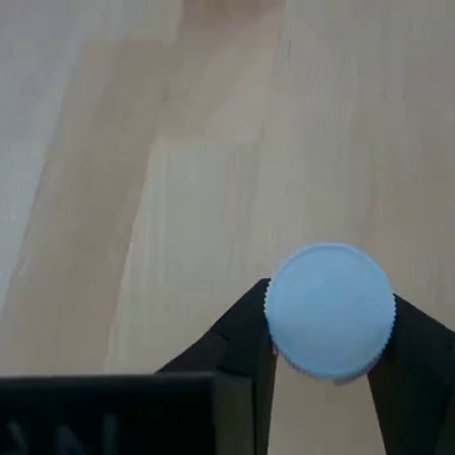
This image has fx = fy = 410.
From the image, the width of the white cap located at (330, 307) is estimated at 2.6 cm.
